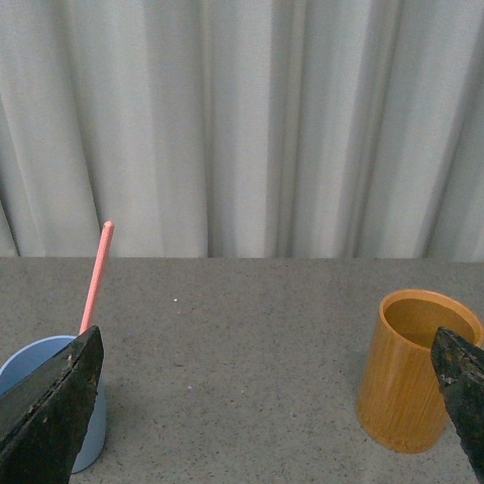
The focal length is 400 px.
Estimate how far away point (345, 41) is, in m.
0.516
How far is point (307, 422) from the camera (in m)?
0.393
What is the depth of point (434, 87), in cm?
53.7
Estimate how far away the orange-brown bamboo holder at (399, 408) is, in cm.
37.3
